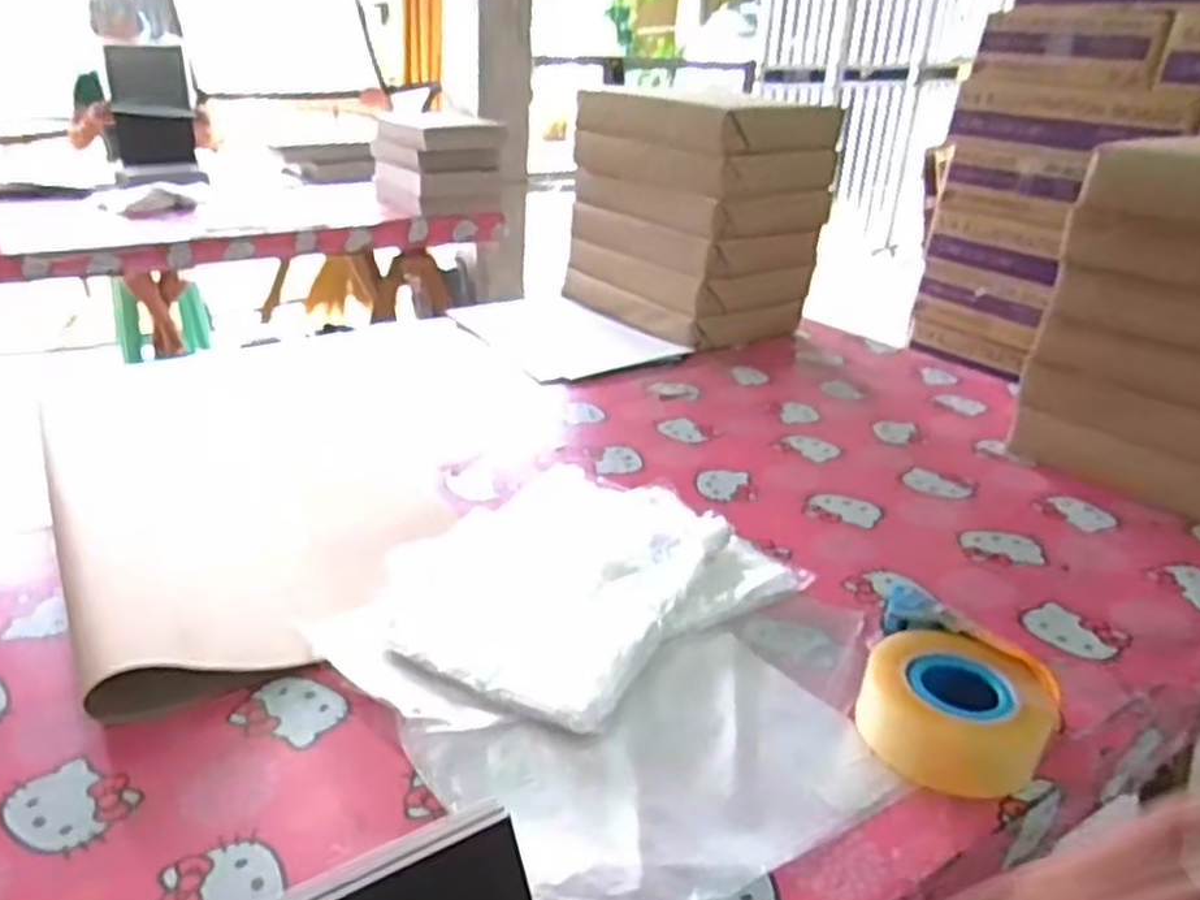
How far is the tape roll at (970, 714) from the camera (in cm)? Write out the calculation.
Opposite edges: (854, 714), (1061, 715)
True size ≈ 15.5 cm
Size in the image = √((1061 − 854)² + (715 − 714)²) = 207 px
Focal length ≈ 890 px
Distance = focal length × true size / size in the image = 890 × 15.5 / 207 = 66.6 cm
